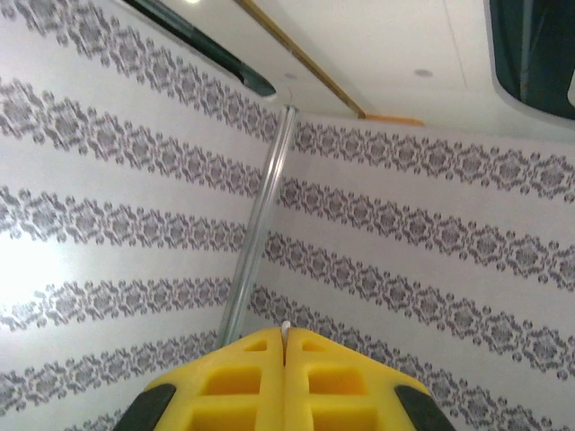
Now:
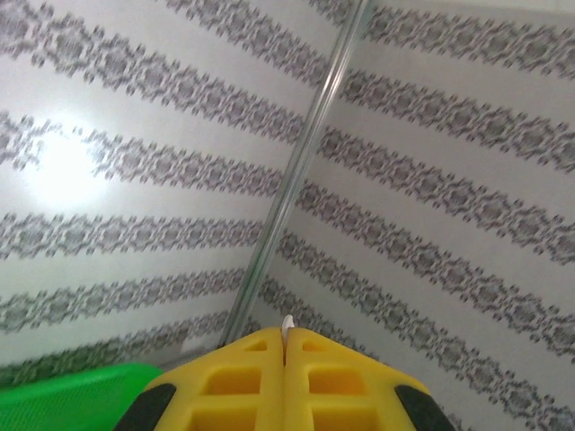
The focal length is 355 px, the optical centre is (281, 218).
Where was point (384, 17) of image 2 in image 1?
[307, 131]
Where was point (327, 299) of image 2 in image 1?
hidden
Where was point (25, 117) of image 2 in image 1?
out of view
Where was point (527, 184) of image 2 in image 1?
[454, 278]
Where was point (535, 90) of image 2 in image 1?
[444, 193]
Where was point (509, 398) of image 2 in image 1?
out of view
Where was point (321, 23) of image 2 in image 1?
[251, 142]
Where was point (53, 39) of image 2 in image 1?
out of view
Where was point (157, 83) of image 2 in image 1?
[91, 226]
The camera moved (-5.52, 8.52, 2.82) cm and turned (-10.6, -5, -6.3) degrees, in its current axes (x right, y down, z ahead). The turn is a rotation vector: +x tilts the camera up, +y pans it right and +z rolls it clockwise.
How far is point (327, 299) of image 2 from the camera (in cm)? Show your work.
Match in image 1: hidden, so can't triangulate
Depth: about 82.1 cm
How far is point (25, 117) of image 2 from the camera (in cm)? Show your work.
Match in image 1: out of view, so can't triangulate
Depth: about 43.6 cm
